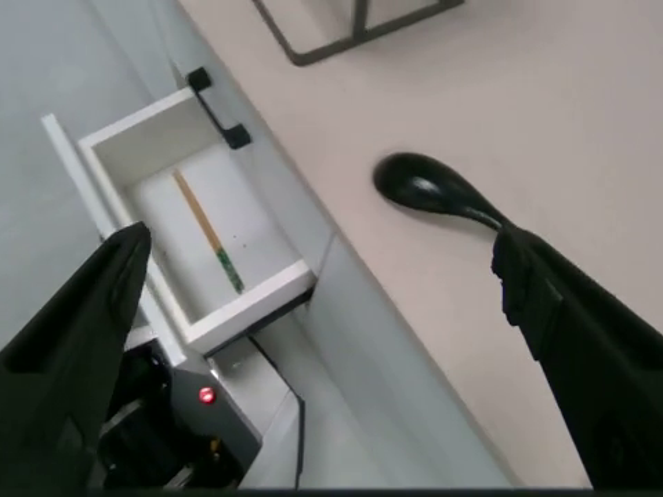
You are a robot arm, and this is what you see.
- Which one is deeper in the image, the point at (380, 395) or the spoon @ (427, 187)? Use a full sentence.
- Checking the spoon @ (427, 187) against the point at (380, 395), the farther from the camera turns out to be the point at (380, 395).
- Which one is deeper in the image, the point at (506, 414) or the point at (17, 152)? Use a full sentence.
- Checking the point at (17, 152) against the point at (506, 414), the farther from the camera turns out to be the point at (17, 152).
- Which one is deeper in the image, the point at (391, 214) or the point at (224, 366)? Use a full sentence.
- Checking the point at (224, 366) against the point at (391, 214), the farther from the camera turns out to be the point at (224, 366).
